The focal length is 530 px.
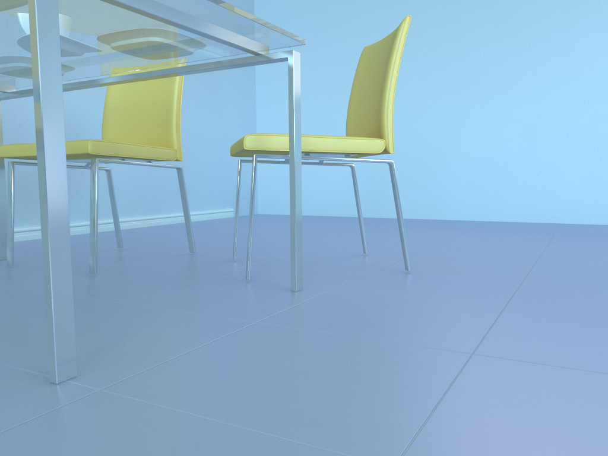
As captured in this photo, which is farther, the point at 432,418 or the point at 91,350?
the point at 91,350

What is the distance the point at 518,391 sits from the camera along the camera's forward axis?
2.13ft

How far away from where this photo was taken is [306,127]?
3790 millimetres

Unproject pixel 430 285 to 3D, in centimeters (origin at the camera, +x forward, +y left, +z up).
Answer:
(129, -31, -14)

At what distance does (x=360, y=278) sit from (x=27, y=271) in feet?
3.25

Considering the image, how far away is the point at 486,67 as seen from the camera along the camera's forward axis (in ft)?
10.2

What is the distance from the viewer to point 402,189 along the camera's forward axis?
3445mm

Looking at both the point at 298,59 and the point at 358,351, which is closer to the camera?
the point at 358,351

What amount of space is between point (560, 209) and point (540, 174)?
230 millimetres

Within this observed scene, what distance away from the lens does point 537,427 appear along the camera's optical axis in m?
0.55

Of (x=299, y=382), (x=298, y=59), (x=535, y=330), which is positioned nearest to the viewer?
(x=299, y=382)

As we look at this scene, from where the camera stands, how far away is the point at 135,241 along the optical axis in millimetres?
2319

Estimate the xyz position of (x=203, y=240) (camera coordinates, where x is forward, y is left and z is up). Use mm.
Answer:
(2311, 442, -56)

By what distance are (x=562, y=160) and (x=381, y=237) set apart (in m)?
1.31

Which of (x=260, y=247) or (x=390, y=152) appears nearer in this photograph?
(x=390, y=152)

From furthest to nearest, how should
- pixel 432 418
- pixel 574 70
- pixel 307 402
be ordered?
pixel 574 70 → pixel 307 402 → pixel 432 418

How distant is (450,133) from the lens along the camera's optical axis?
325cm

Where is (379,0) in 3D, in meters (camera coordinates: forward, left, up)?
(3.42, -0.49, 1.48)

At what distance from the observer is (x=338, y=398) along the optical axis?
2.07 feet

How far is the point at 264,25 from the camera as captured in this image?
3.56 feet

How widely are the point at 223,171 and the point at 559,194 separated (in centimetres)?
213

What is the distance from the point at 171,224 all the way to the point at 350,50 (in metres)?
1.66

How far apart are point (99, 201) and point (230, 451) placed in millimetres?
2497
